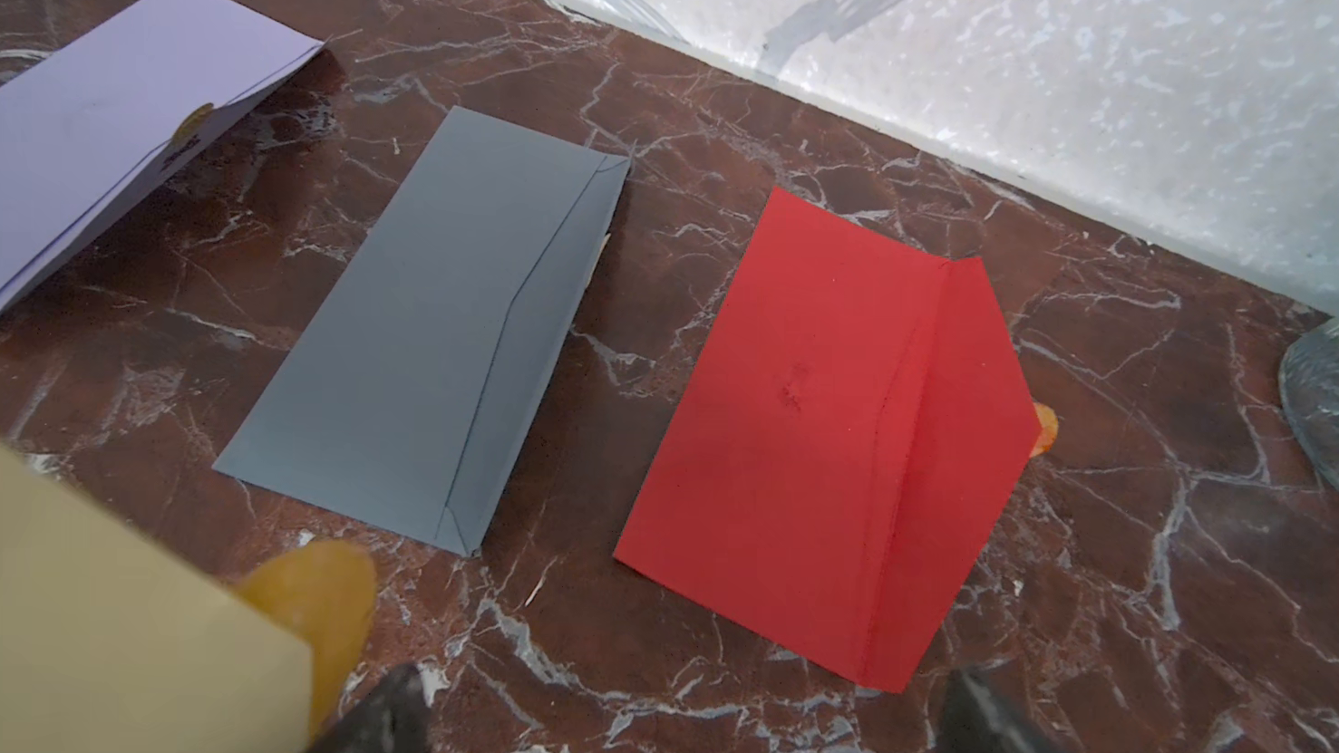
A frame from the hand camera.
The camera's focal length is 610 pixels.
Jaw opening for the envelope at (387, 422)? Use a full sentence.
Width-wise, the envelope at (387, 422) comes in at 11.3 cm.

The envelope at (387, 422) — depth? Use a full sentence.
In this image, the depth of the envelope at (387, 422) is roughly 26.8 cm.

